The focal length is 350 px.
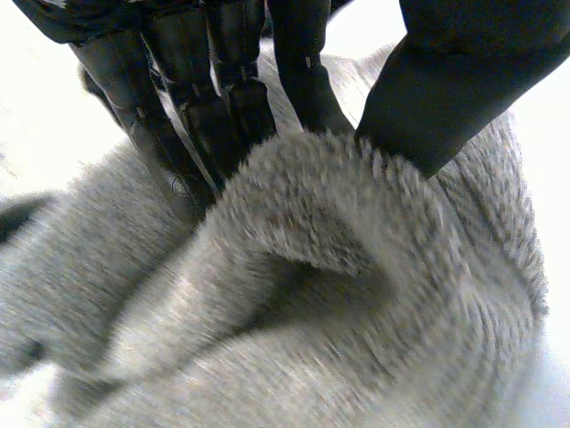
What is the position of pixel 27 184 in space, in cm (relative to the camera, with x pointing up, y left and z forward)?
(5.7, 44.9, 60.1)

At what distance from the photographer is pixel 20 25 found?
0.609 meters

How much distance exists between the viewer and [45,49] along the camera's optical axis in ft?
2.076

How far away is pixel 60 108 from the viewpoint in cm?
64.2

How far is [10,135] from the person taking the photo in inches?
23.20

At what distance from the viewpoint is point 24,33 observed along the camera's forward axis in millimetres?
613

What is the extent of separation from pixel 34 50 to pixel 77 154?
0.631ft

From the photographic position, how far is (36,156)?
0.612 m

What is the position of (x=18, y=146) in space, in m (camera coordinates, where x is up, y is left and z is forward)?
(0.121, 0.461, 0.596)

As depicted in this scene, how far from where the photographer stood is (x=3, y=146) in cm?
58.2

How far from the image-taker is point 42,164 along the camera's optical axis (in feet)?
2.029

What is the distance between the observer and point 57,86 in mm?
641

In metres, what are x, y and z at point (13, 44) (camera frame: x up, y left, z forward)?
(0.299, 0.471, 0.601)
